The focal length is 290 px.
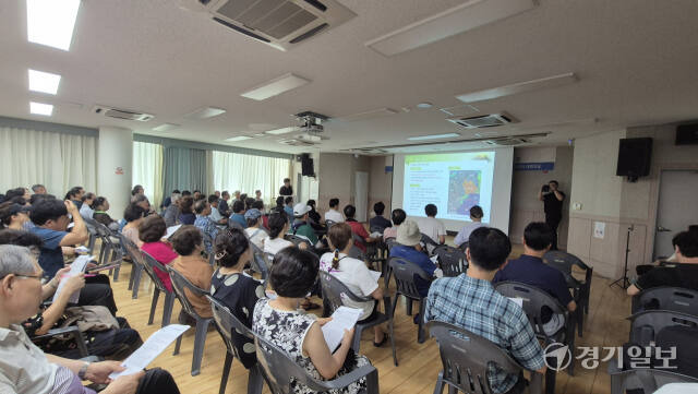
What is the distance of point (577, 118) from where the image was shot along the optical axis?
14.8 ft

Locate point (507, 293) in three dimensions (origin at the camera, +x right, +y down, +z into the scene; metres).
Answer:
(1.11, 0.67, 2.03)

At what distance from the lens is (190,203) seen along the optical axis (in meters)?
4.81

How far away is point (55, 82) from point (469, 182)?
844 centimetres

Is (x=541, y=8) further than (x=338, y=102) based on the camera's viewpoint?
No

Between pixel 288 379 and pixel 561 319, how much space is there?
1.90m

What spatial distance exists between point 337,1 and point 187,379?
282 cm

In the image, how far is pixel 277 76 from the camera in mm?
3184

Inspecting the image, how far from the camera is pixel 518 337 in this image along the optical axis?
129 cm

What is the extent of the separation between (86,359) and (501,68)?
363 centimetres

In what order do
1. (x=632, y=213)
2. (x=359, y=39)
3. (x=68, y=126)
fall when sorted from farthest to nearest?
(x=68, y=126)
(x=632, y=213)
(x=359, y=39)

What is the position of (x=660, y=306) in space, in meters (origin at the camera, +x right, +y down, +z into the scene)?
(2.15, 0.75, 2.00)

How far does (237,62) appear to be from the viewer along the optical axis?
2.84 m

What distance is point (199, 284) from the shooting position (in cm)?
223

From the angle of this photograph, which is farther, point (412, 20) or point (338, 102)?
point (338, 102)

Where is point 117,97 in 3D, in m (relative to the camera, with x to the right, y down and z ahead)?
(-3.46, -1.48, 4.33)

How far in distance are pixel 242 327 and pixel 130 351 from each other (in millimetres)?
1292

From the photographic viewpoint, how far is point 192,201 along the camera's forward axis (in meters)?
4.90

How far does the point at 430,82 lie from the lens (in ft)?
10.5

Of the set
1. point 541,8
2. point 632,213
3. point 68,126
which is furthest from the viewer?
point 68,126

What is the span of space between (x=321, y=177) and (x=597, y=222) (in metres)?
8.11

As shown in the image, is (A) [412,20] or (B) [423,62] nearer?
(A) [412,20]

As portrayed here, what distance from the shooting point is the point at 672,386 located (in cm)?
88
